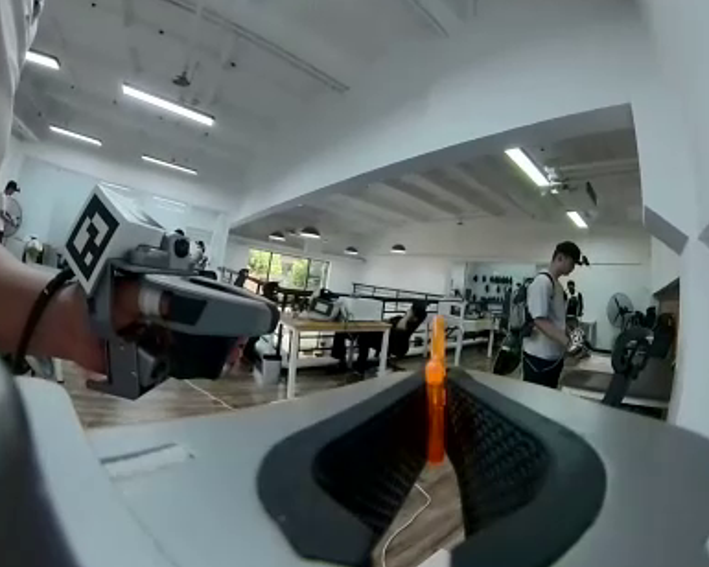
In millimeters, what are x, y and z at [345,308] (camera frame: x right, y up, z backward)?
(-107, -281, -3260)

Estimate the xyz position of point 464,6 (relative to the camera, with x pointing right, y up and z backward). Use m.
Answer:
(0.675, 2.101, -1.374)

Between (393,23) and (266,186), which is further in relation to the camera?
(266,186)

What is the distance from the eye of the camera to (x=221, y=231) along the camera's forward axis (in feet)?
23.459

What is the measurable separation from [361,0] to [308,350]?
158.46 inches

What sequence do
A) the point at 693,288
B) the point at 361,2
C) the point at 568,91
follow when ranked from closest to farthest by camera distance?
1. the point at 693,288
2. the point at 568,91
3. the point at 361,2

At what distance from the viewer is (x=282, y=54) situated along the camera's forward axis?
243.8 centimetres

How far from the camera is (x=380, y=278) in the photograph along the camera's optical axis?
614.3 cm

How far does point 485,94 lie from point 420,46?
1085 millimetres

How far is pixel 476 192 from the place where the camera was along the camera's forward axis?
16.178 feet

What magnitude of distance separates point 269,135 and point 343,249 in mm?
2981

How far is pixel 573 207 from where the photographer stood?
350.1cm

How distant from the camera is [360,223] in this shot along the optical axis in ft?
20.960

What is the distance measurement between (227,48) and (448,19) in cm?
272.1

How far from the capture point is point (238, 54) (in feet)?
9.215

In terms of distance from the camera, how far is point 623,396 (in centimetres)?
60.5

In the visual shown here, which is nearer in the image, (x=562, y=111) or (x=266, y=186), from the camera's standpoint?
(x=562, y=111)

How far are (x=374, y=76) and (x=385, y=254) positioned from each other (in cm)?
406.3

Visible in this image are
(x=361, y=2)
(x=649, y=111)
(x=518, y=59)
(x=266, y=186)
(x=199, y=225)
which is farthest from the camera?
(x=199, y=225)

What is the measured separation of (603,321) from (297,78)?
675.6cm

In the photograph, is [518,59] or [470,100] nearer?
[518,59]

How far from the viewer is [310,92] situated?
336.7 cm

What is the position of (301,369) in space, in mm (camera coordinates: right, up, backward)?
(-701, -1089, -3711)
